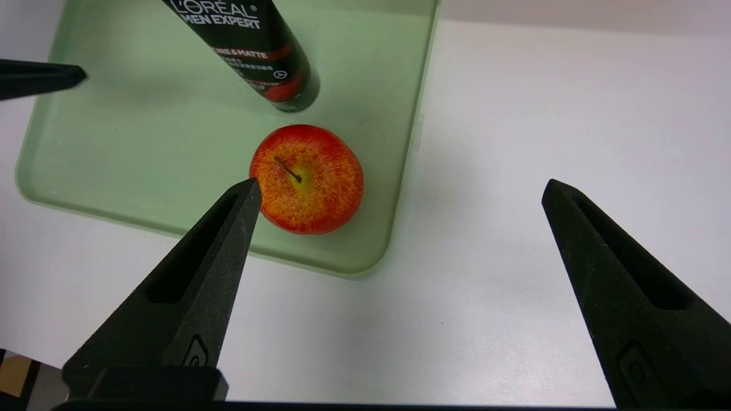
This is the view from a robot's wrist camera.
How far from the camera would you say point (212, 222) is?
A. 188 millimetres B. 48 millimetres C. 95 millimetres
C
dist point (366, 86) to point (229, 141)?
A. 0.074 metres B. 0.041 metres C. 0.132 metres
C
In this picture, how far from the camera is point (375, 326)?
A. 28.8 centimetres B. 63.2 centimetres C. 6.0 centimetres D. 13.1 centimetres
A
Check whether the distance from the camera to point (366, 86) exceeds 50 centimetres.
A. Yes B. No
B
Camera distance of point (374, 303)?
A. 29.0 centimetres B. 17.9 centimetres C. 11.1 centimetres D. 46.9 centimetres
A
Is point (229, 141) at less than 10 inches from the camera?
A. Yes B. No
B
